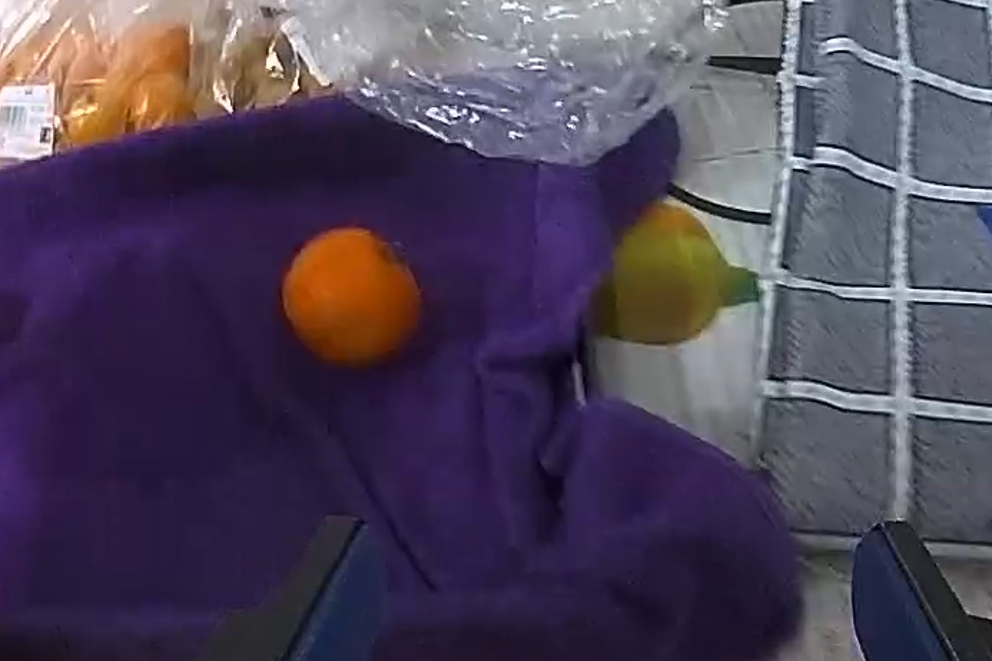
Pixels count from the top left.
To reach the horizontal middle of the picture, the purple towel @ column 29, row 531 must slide right.
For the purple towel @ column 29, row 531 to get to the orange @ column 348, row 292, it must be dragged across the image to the right.
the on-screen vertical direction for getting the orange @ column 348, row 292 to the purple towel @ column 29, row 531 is down
